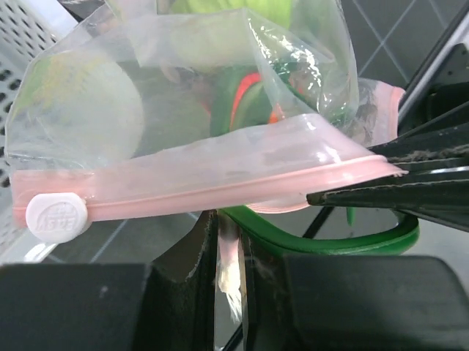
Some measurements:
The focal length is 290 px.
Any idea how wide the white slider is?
Around 17 mm across.

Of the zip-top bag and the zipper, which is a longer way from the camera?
The zip-top bag, I'd say.

